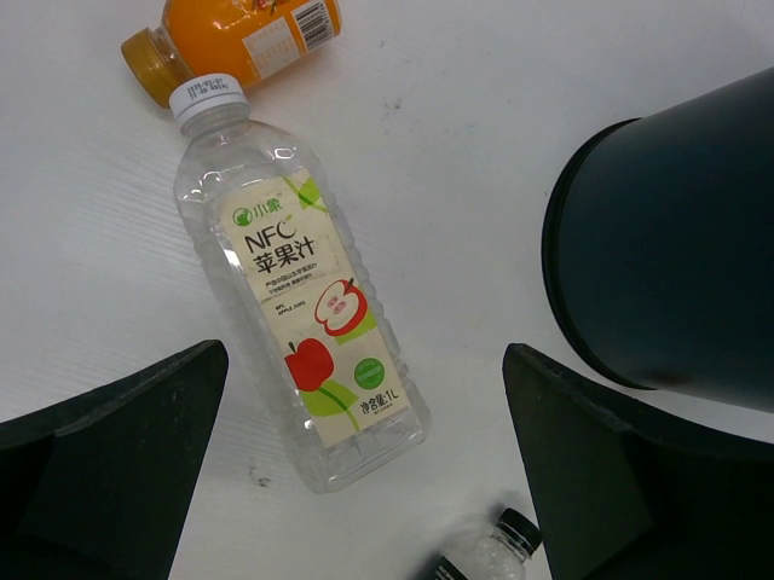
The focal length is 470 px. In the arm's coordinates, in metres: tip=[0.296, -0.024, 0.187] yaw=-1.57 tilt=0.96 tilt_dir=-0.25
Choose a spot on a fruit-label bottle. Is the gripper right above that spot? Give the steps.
Fruit-label bottle: pixel (302, 326)
Spot straight below the gripper: (311, 336)
Offset right in the picture ≈ -0.004 m
Offset up in the picture ≈ 0.005 m
Picture right, in the arm's axes = (cos(yaw), sin(yaw)) = (cos(-1.57), sin(-1.57)) = (0.001, -1.000)
Picture up, in the arm's axes = (-sin(yaw), cos(yaw)) = (1.000, 0.001)
Move = offset right · picture right + offset up · picture up = -0.004 · (0.001, -1.000) + 0.005 · (1.000, 0.001) = (0.005, 0.004) m
New position = tip + move = (0.296, -0.024) + (0.005, 0.004) = (0.301, -0.020) m
Length of the move = √(0.005² + 0.004²) = 0.006 m
Lined up (within 0.02 m)? 0.006 < 0.02, so yes
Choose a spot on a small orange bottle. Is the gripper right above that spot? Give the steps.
Small orange bottle: pixel (230, 36)
Spot straight below the gripper: (311, 336)
Offset right in the picture ≈ -0.041 m
Offset up in the picture ≈ 0.156 m
Picture right, in the arm's axes = (cos(yaw), sin(yaw)) = (cos(-1.57), sin(-1.57)) = (0.001, -1.000)
Picture up, in the arm's axes = (-sin(yaw), cos(yaw)) = (1.000, 0.001)
Move = offset right · picture right + offset up · picture up = -0.041 · (0.001, -1.000) + 0.156 · (1.000, 0.001) = (0.156, 0.041) m
New position = tip + move = (0.296, -0.024) + (0.156, 0.041) = (0.452, 0.017) m
Length of the move = √(0.156² + 0.041²) = 0.161 m
Lined up (within 0.02 m)? 0.161 ≥ 0.02, so no
